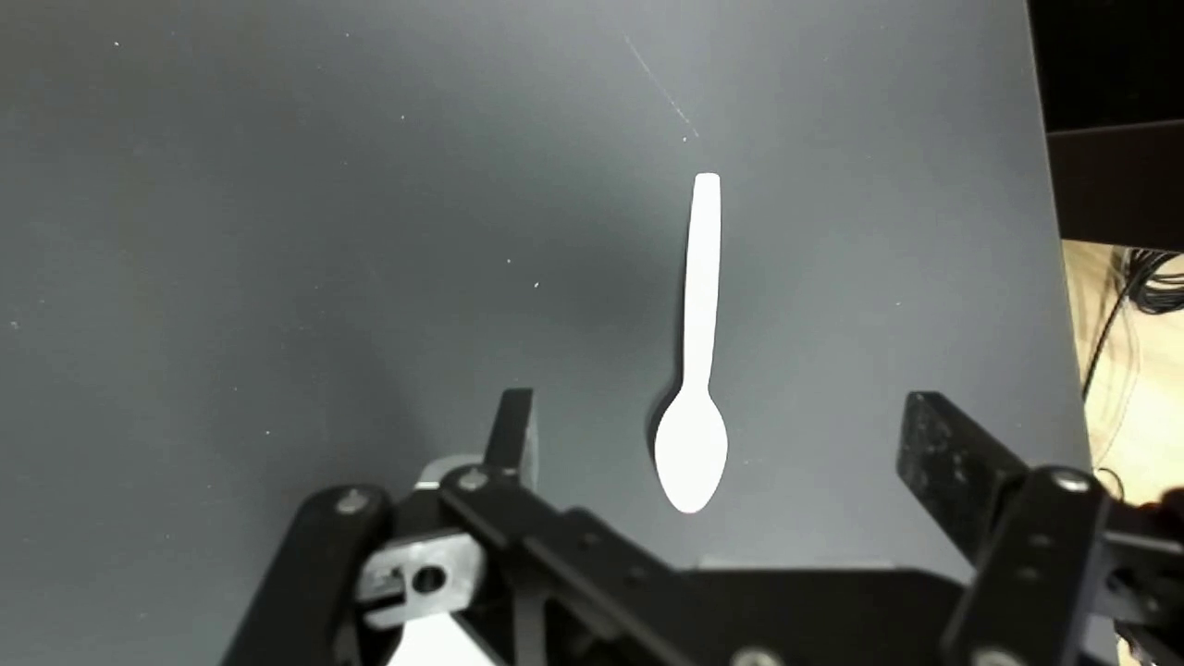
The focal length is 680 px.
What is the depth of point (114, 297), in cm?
29.0
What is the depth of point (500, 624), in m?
0.106
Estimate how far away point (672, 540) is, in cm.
31.8
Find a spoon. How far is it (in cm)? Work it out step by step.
Pixel: (692, 436)
Opposite edges: (690, 215), (690, 512)
Size in pixels = 512 - 215 = 297 px
True size ≈ 13.3 cm
Depth = focal length × true size / size in pixels = 680 × 13.3 / 297 = 30.5 cm
